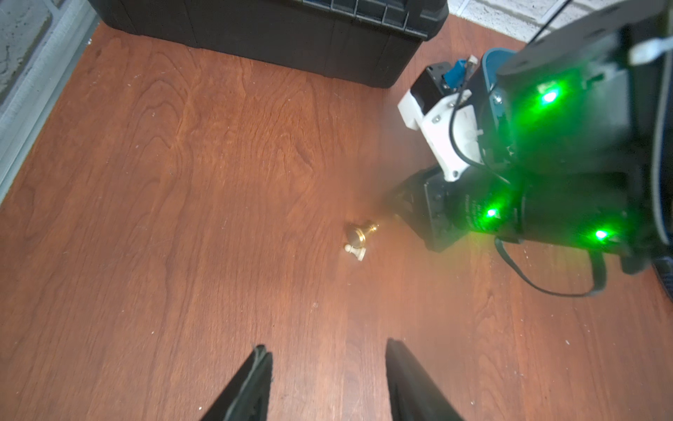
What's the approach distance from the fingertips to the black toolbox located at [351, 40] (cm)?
29.6 cm
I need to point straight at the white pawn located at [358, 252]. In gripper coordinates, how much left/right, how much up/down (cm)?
Right: 3.1 cm, down: 7.9 cm
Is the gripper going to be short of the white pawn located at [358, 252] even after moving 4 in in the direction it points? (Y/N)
Y
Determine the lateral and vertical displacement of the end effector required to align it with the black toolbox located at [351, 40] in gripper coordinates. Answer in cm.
Right: 2.4 cm, up: 13.6 cm
